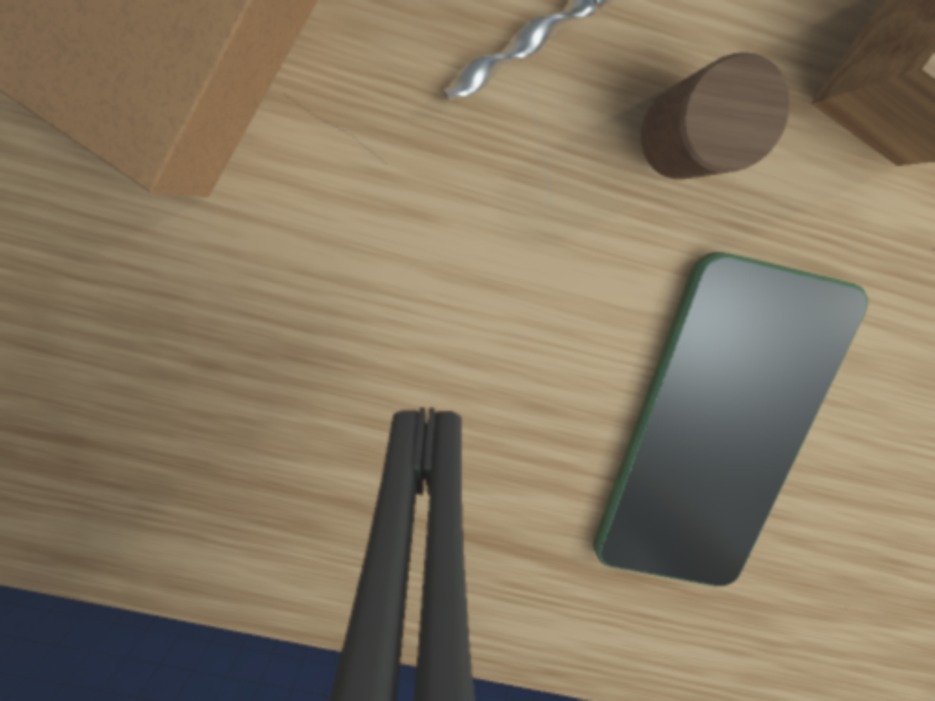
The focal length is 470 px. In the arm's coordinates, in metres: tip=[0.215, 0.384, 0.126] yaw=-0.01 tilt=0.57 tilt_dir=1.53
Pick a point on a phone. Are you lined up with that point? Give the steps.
Phone: at (725, 417)
Going straight down, the gripper lands at: (442, 339)
Gap right in the image ≈ 0.122 m
Gap up in the image ≈ -0.030 m
Image right, in the arm's axes = (cos(yaw), sin(yaw)) = (cos(-0.01), sin(-0.01)) = (1.000, -0.010)
Image up, in the arm's axes = (-sin(yaw), cos(yaw)) = (0.010, 1.000)
Move = gap right × image right + gap up × image up = 0.122 × (1.000, -0.010) + (-0.030) × (0.010, 1.000) = (0.122, -0.031) m
Goal = tip + move = (0.215, 0.384) + (0.122, -0.031) = (0.337, 0.353) m
Distance to move = √(0.122² + (-0.031)²) = 0.126 m
Lined up (within 0.02 m)? 0.126 ≥ 0.02, so no
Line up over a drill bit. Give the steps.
Drill bit: at (519, 46)
Going straight down, the gripper lands at: (442, 339)
Gap right in the image ≈ 0.026 m
Gap up in the image ≈ 0.107 m
Image right, in the arm's axes = (cos(yaw), sin(yaw)) = (cos(-0.01), sin(-0.01)) = (1.000, -0.010)
Image up, in the arm's axes = (-sin(yaw), cos(yaw)) = (0.010, 1.000)
Move = gap right × image right + gap up × image up = 0.026 × (1.000, -0.010) + 0.107 × (0.010, 1.000) = (0.027, 0.107) m
Goal = tip + move = (0.215, 0.384) + (0.027, 0.107) = (0.242, 0.491) m
Distance to move = √(0.027² + 0.107²) = 0.110 m
Lined up before the move (within 0.02 m)? 0.110 ≥ 0.02, so no
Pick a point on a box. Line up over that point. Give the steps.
Box: at (148, 77)
Going straight down, the gripper lands at: (442, 339)
Gap right in the image ≈ -0.085 m
Gap up in the image ≈ 0.088 m
Image right, in the arm's axes = (cos(yaw), sin(yaw)) = (cos(-0.01), sin(-0.01)) = (1.000, -0.010)
Image up, in the arm's axes = (-sin(yaw), cos(yaw)) = (0.010, 1.000)
Move = gap right × image right + gap up × image up = -0.085 × (1.000, -0.010) + 0.088 × (0.010, 1.000) = (-0.084, 0.089) m
Goal = tip + move = (0.215, 0.384) + (-0.084, 0.089) = (0.131, 0.473) m
Distance to move = √((-0.084)² + 0.089²) = 0.122 m
Lined up before the move (within 0.02 m)? 0.122 ≥ 0.02, so no
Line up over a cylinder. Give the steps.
Cylinder: at (716, 119)
Going straight down, the gripper lands at: (442, 339)
Gap right in the image ≈ 0.084 m
Gap up in the image ≈ 0.081 m
Image right, in the arm's axes = (cos(yaw), sin(yaw)) = (cos(-0.01), sin(-0.01)) = (1.000, -0.010)
Image up, in the arm's axes = (-sin(yaw), cos(yaw)) = (0.010, 1.000)
Move = gap right × image right + gap up × image up = 0.084 × (1.000, -0.010) + 0.081 × (0.010, 1.000) = (0.085, 0.080) m
Goal = tip + move = (0.215, 0.384) + (0.085, 0.080) = (0.300, 0.464) m
Distance to move = √(0.085² + 0.080²) = 0.117 m
Lined up before the move (within 0.02 m)? 0.117 ≥ 0.02, so no
